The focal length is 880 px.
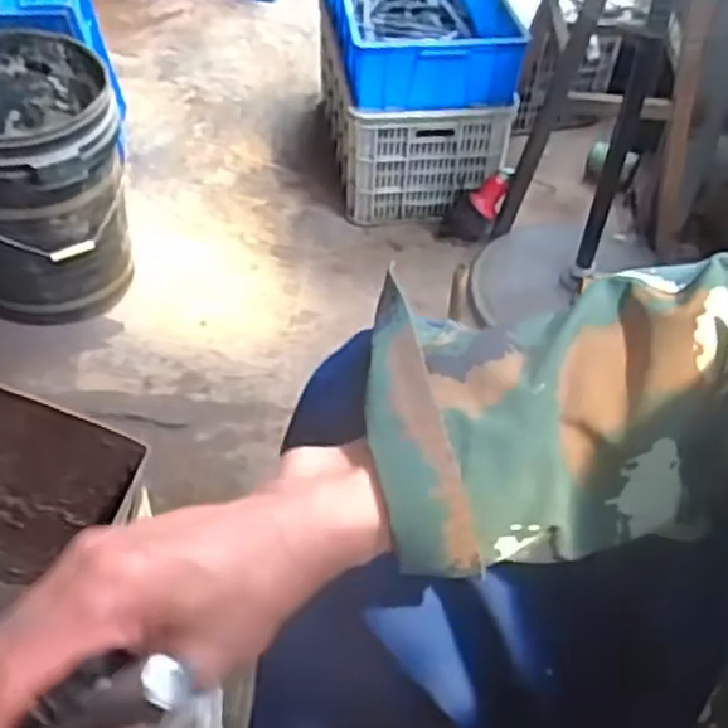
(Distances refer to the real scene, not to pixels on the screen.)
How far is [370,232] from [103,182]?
24.91 inches

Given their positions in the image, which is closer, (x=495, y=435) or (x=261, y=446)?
(x=495, y=435)

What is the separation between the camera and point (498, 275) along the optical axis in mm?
1888

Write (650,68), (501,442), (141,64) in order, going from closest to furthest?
(501,442), (650,68), (141,64)

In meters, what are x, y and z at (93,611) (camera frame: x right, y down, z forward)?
(-0.095, 0.087, 0.306)

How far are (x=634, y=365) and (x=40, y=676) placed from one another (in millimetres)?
254

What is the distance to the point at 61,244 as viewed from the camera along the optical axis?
1.664 metres

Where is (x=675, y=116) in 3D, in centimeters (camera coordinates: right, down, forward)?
(67.7, -53.1, 194.2)

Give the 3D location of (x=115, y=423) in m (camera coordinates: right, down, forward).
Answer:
(-0.459, 0.114, 1.643)

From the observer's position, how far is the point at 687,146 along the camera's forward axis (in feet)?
6.561

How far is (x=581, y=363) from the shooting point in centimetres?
37.8

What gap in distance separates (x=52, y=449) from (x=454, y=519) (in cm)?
26.5

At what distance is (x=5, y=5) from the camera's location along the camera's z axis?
1744 millimetres

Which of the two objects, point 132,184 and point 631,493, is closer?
point 631,493

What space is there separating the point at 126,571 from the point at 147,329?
158.3 centimetres

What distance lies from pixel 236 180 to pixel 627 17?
1052 millimetres

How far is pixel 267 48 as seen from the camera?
2.685 m

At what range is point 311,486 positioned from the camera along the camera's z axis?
1.192ft

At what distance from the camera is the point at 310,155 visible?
2.294m

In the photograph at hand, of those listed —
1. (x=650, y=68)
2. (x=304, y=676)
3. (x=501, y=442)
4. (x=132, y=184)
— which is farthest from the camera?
(x=132, y=184)

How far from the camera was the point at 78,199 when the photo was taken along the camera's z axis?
5.433ft

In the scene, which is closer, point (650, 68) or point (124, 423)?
point (124, 423)

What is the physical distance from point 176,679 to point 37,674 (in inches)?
1.97
